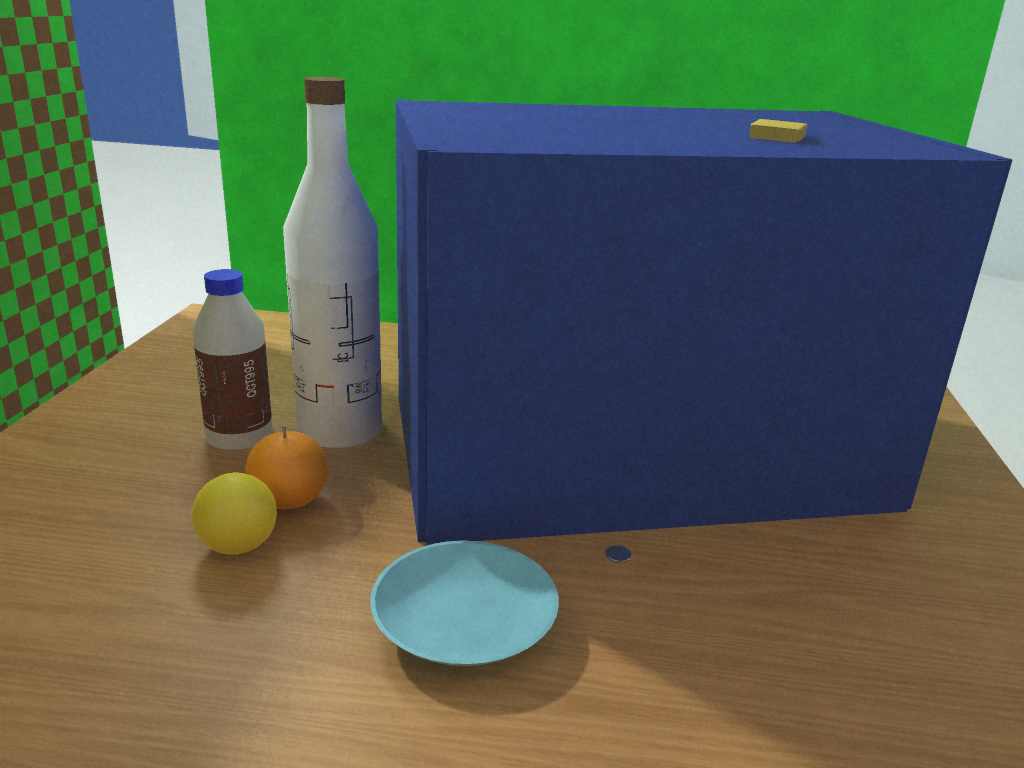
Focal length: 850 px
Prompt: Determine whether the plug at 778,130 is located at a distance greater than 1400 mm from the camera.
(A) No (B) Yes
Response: A

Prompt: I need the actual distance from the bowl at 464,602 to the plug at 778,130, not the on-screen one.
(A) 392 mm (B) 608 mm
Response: A

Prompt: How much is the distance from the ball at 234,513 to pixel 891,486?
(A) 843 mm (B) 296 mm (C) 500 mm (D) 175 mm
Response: C

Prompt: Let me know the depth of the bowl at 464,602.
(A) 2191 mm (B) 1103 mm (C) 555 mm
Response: C

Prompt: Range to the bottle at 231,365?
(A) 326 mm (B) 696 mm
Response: B

